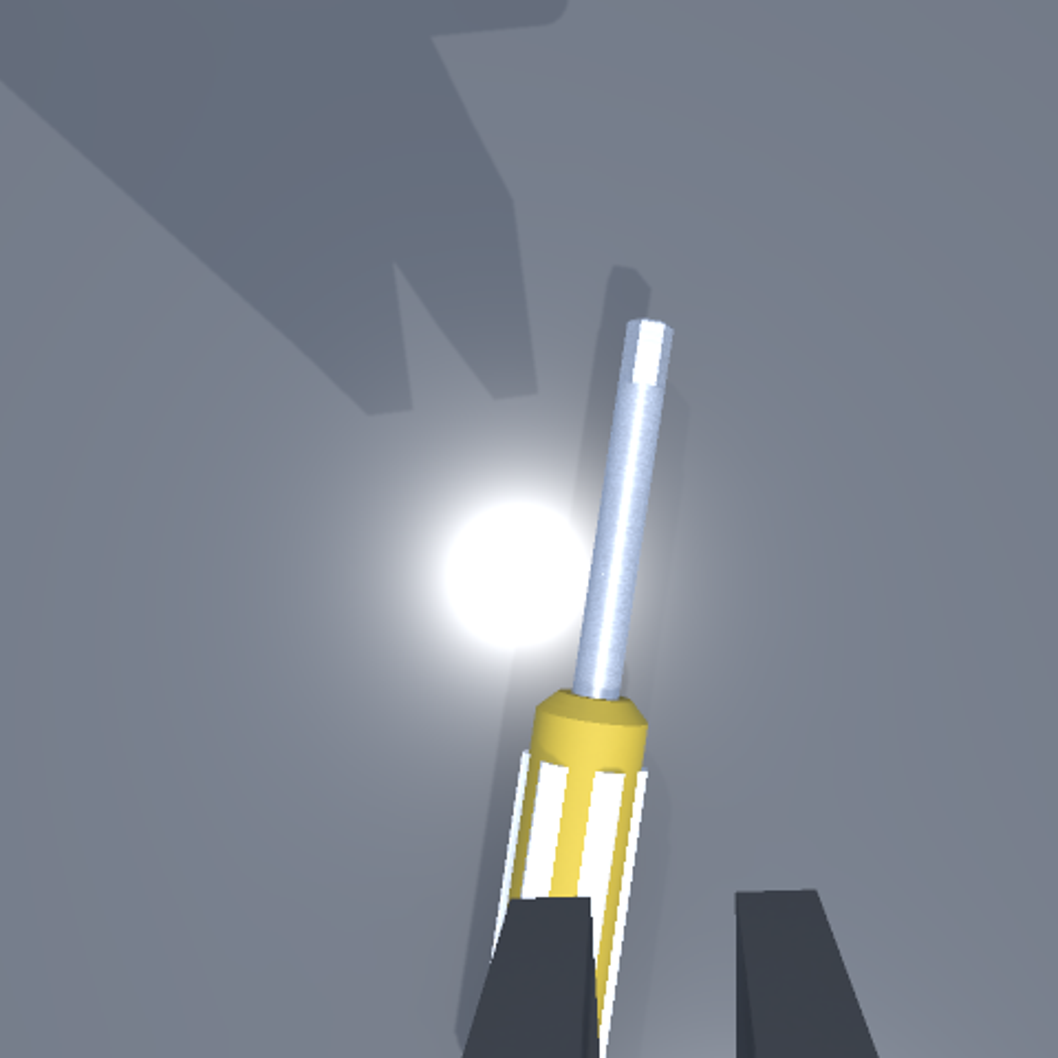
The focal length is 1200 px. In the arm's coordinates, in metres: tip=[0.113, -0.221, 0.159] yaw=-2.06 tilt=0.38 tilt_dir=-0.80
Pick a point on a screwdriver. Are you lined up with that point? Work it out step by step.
Screwdriver: at (589, 719)
Where the gripper would land: (602, 821)
Gap right in the image ≈ -0.001 m
Gap up in the image ≈ 0.014 m
Image right, in the arm's axes = (cos(yaw), sin(yaw)) = (cos(-2.06), sin(-2.06)) = (-0.470, -0.883)
Image up, in the arm's axes = (-sin(yaw), cos(yaw)) = (0.883, -0.470)
Move = gap right × image right + gap up × image up = -0.001 × (-0.470, -0.883) + 0.014 × (0.883, -0.470) = (0.013, -0.006) m
Goal = tip + move = (0.113, -0.221) + (0.013, -0.006) = (0.126, -0.227) m
Distance to move = √(0.013² + (-0.006)²) = 0.014 m
Lined up (within 0.02 m)? 0.014 < 0.02, so yes
